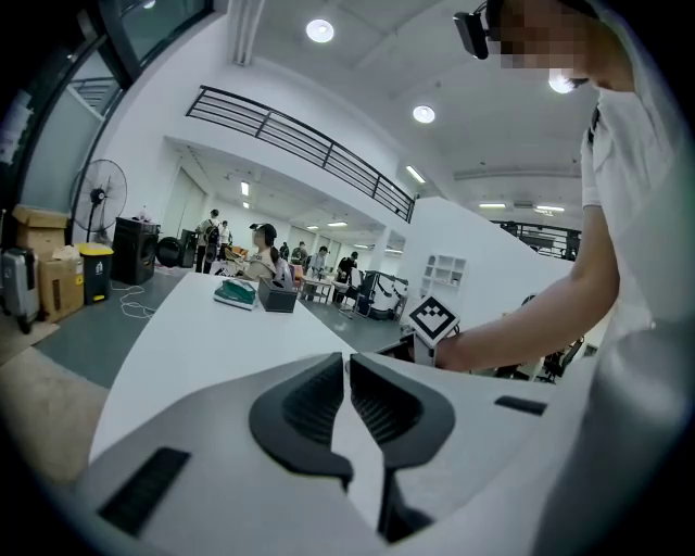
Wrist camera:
[request] Give me the depth of the dark box at (277, 299). Use a full sentence.
[reply] In camera coordinates, the dark box at (277, 299) has a depth of 63cm.
[request] Need to know if the point at (298, 133) is further from the camera than the point at (411, 227). Return a boolean.
[reply] false
[request] what is distance between the point at (298, 133) and the dark box at (277, 299)
Use a full sentence.
[reply] Between the point at (298, 133) and the dark box at (277, 299), the distance is 374cm.
[request] Is the point at (386, 281) located more distant from the camera compared to the point at (451, 173)? Return a boolean.
[reply] false
[request] From the viewpoint of this shot, is the point at (362, 201) under 200cm away? Return a boolean.
[reply] false
[request] camera to the point at (224, 153) distance pls
Use a full sentence.
[reply] Measured from the camera, the point at (224, 153) is 216cm away.
[request] Depth reading at the point at (455, 188)? Use a full sentence.
[reply] The point at (455, 188) sits 584cm from the camera.
